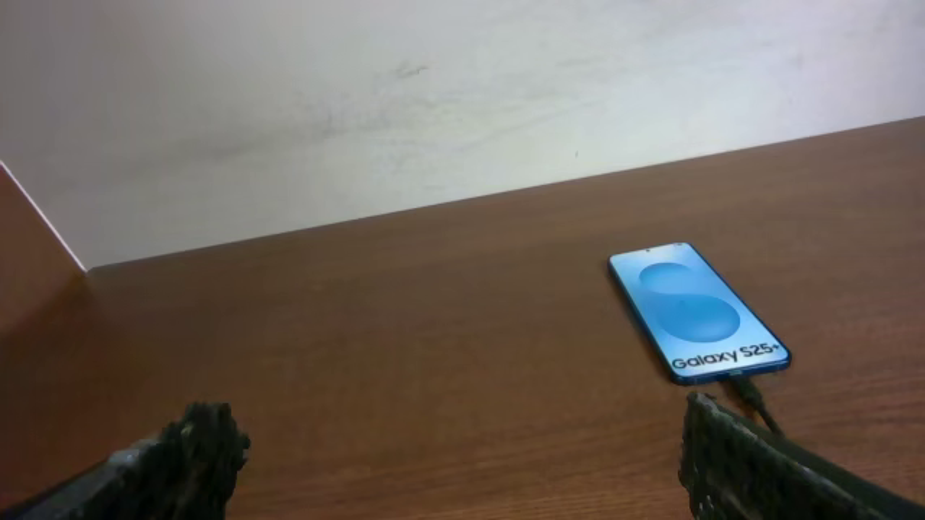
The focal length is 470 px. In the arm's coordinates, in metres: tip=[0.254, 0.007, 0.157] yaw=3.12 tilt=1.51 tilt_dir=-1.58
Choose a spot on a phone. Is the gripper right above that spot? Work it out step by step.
Phone: pixel (714, 341)
Where the gripper would land: below the picture
Gap right in the picture ≈ 0.147 m
Gap up in the picture ≈ 0.185 m
Picture right, in the arm's axes = (cos(yaw), sin(yaw)) = (cos(3.12), sin(3.12)) = (-1.000, 0.022)
Picture up, in the arm's axes = (-sin(yaw), cos(yaw)) = (-0.022, -1.000)
Move = gap right × picture right + gap up × picture up = 0.147 × (-1.000, 0.022) + 0.185 × (-0.022, -1.000) = (-0.151, -0.182) m
Goal = tip + move = (0.254, 0.007) + (-0.151, -0.182) = (0.103, -0.175) m
Distance to move = √((-0.151)² + (-0.182)²) = 0.236 m
Lined up (within 0.02 m)? 0.236 ≥ 0.02, so no
